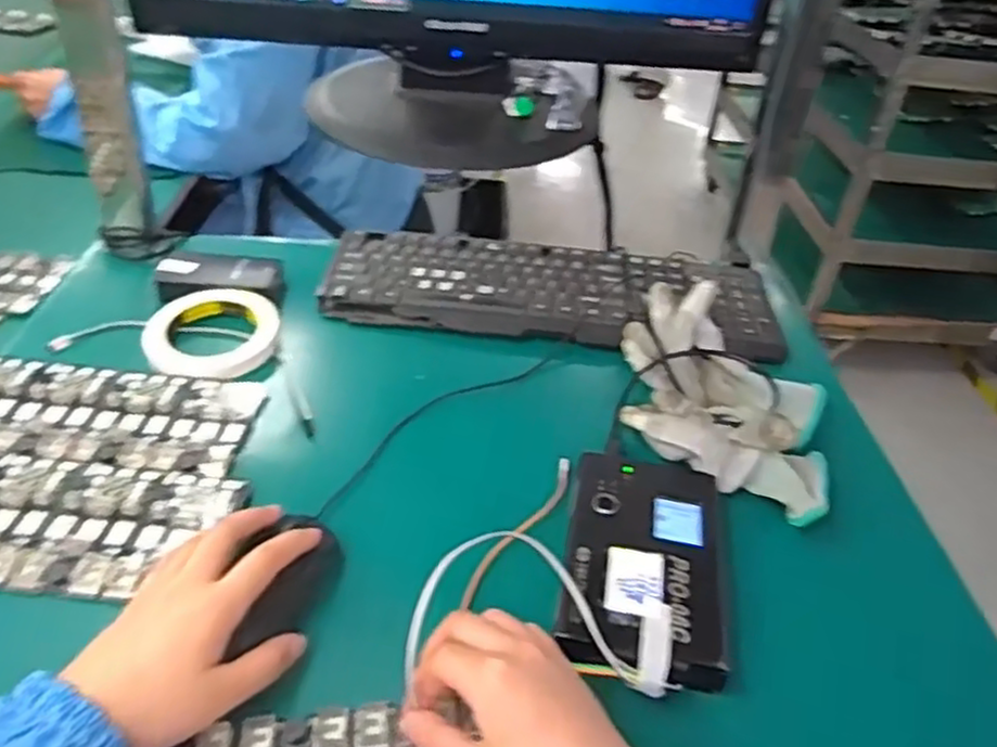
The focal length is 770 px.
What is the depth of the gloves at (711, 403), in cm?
61.9
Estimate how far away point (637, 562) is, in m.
0.481
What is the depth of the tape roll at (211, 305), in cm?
65.2
